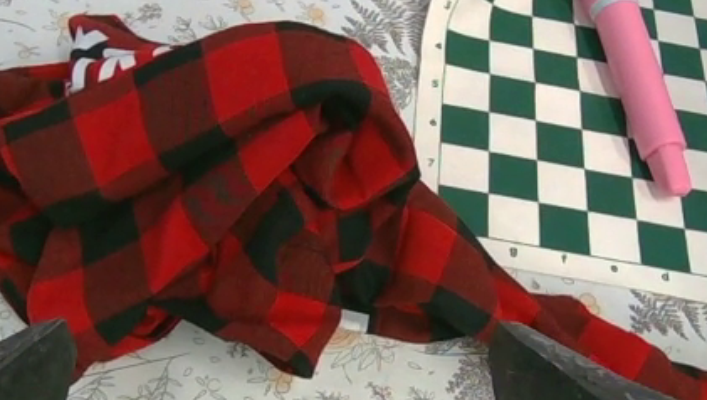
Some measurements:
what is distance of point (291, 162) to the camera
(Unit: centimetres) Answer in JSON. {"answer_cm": 38.2}
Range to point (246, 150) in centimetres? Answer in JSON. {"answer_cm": 37.3}
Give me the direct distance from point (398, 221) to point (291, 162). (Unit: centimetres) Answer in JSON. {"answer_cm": 9.5}
